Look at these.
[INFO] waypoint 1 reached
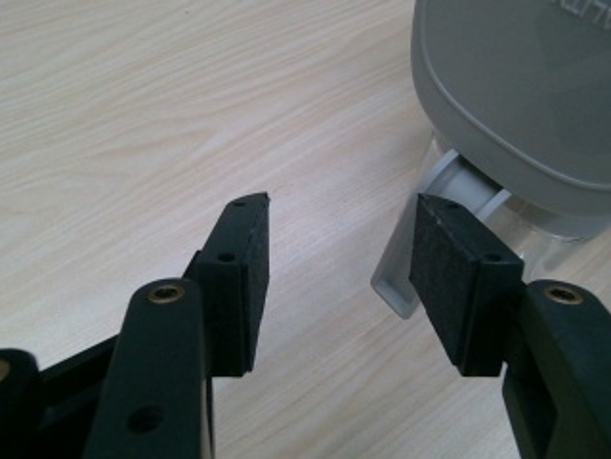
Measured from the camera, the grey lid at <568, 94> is 0.09 meters away.
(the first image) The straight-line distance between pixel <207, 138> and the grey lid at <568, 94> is 0.20 meters.
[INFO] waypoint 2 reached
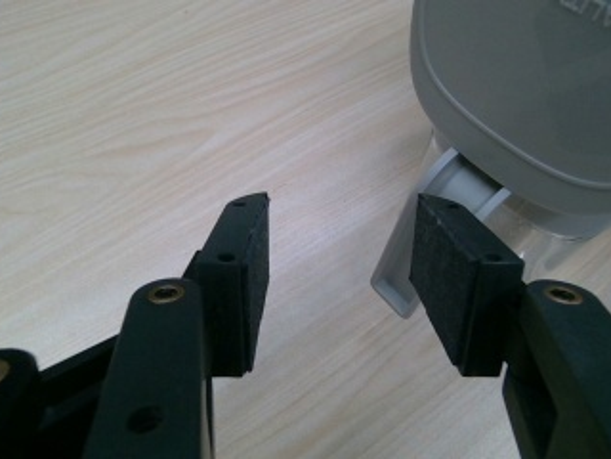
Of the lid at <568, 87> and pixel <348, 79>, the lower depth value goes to the lid at <568, 87>.
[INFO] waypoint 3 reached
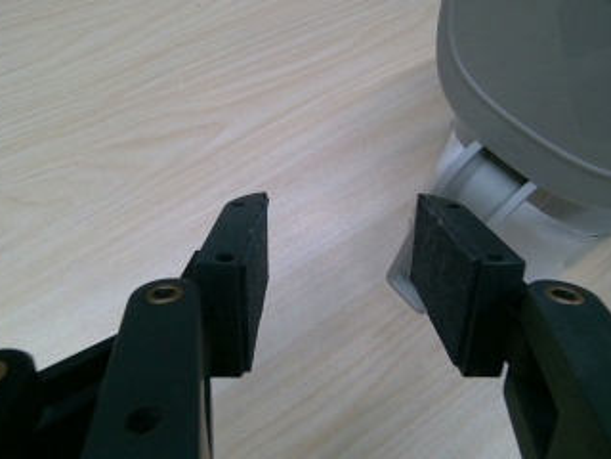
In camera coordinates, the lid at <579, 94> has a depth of 0.09 meters.
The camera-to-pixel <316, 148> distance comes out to 0.24 meters.
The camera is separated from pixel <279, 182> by 0.23 meters.
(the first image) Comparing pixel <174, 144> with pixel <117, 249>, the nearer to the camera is pixel <117, 249>.
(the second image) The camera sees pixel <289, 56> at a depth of 0.29 meters.
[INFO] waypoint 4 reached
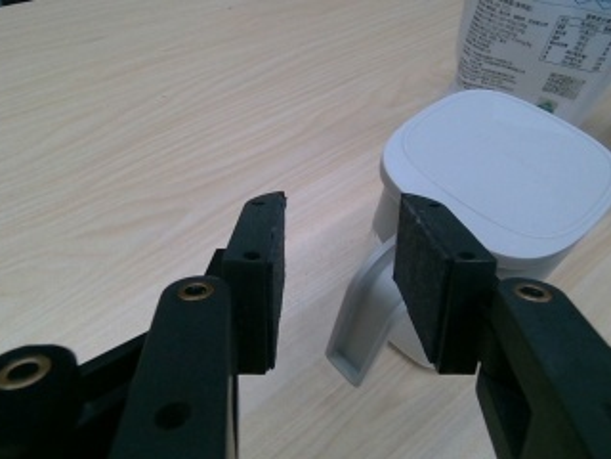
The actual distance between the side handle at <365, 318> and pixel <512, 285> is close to 0.09 meters.
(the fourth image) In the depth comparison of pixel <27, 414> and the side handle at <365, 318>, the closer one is pixel <27, 414>.
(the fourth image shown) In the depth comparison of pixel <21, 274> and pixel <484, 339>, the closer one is pixel <484, 339>.
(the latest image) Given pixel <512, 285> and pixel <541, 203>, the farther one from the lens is pixel <541, 203>.
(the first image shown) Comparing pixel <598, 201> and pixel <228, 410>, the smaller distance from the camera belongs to pixel <598, 201>.
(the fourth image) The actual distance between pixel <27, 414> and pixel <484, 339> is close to 0.08 meters.
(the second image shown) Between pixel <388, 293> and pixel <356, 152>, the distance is 0.11 meters.
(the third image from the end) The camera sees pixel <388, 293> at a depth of 0.17 meters.
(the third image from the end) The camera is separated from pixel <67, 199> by 0.22 meters.
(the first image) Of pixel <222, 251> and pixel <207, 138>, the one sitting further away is pixel <207, 138>.
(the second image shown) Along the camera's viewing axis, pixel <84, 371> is 0.07 meters out.
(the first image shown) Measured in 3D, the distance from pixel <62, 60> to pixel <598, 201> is 0.32 meters.
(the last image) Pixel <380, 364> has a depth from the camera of 0.22 meters.
